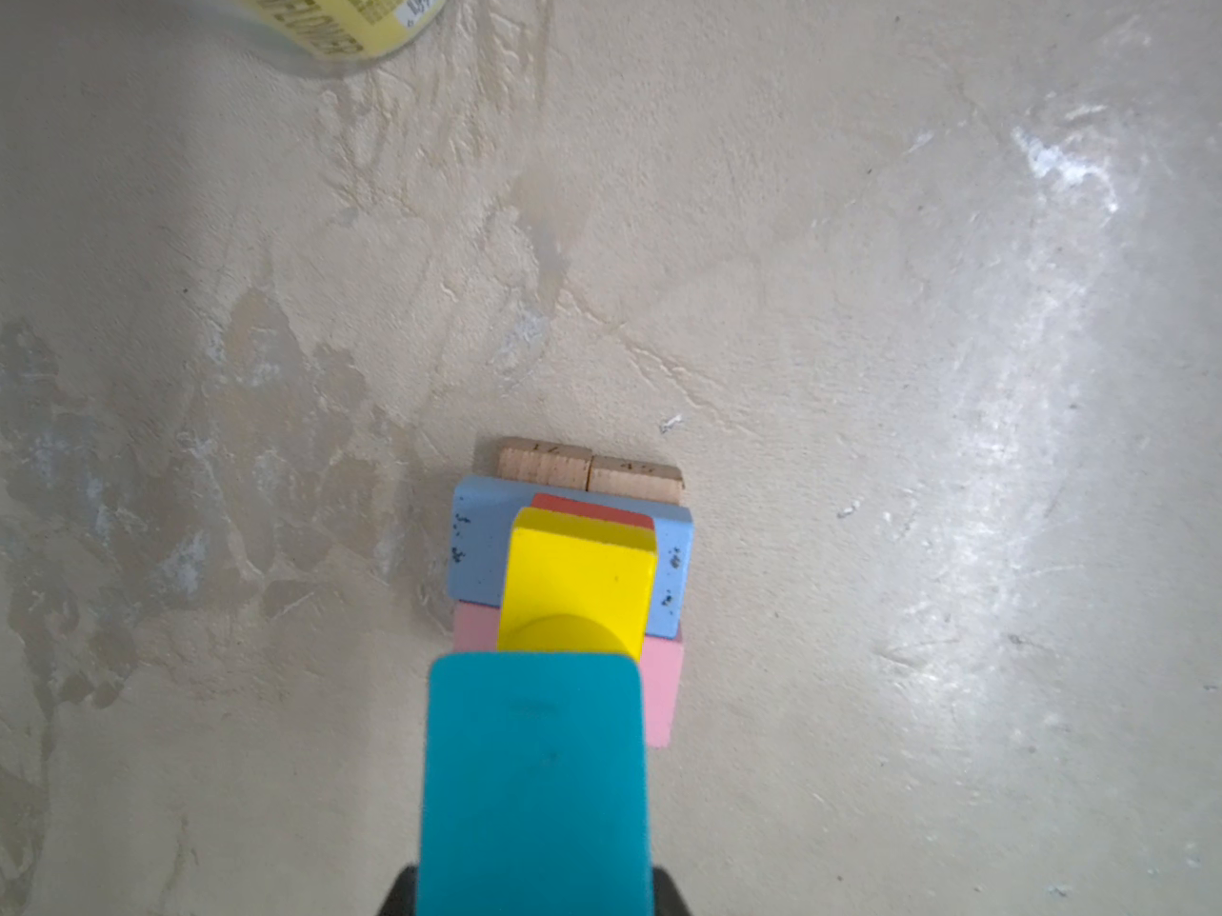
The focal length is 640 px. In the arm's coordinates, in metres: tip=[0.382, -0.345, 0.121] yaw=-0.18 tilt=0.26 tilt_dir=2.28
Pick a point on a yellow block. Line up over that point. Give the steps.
Yellow block: at (594, 551)
Going straight down, the gripper lands at: (528, 851)
Offset right in the picture ~ 0.005 m
Offset up in the picture ~ 0.025 m
Picture right, in the arm's axes = (cos(yaw), sin(yaw)) = (cos(-0.18), sin(-0.18)) = (0.984, -0.179)
Picture up, in the arm's axes = (-sin(yaw), cos(yaw)) = (0.179, 0.984)
Move = offset right * picture right + offset up * picture up = 0.005 * (0.984, -0.179) + 0.025 * (0.179, 0.984) = (0.009, 0.024) m
Target = tip + move = (0.382, -0.345) + (0.009, 0.024) = (0.391, -0.321) m
Length of the move = sqrt(0.009**2 + 0.024**2) = 0.026 m
Lined up before moving (within 0.02 m)? 0.026 >= 0.02, so no
